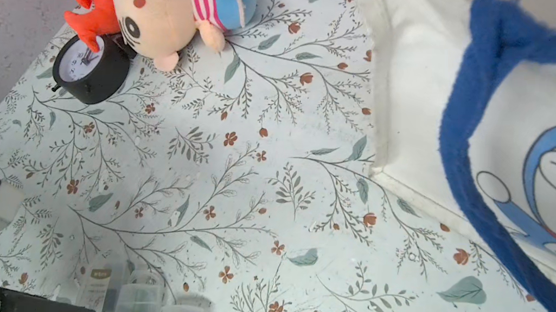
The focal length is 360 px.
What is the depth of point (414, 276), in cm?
29.9
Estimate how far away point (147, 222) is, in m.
0.395
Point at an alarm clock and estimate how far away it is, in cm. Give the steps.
Location: (90, 73)
Edges: (73, 96), (111, 34)
Apparent span = √((111 − 73)² + (96 − 34)²) = 73 px
Real span ≈ 8.9 cm
Depth = focal length × real span / apparent span = 360 × 8.9 / 73 = 43.9 cm
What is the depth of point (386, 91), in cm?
24.2
